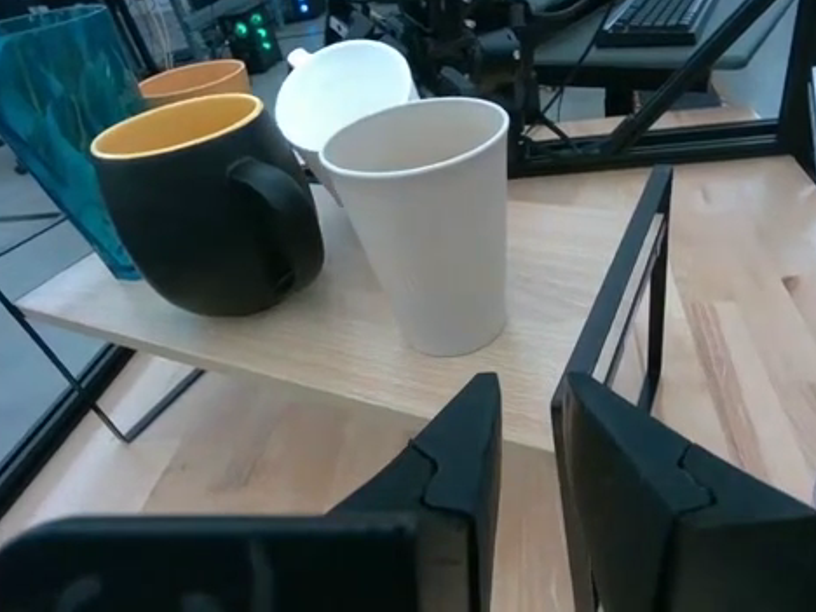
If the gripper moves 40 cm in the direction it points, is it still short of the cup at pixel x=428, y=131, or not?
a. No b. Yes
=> a
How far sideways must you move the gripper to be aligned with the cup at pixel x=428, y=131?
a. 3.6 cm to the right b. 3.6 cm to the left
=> b
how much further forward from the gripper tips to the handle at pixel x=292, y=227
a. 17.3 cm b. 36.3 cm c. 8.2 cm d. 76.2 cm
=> a
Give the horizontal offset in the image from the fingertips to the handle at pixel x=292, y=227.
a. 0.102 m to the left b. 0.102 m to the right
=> a
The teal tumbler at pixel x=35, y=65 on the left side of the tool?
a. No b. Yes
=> b
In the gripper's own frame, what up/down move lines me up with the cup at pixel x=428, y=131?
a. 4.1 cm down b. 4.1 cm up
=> b
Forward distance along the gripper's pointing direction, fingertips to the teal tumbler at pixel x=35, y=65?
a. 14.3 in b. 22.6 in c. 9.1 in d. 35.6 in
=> c
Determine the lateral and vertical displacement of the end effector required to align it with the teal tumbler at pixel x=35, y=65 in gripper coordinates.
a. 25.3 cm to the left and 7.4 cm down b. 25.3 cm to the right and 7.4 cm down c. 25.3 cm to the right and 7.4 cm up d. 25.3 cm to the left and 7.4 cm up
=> d
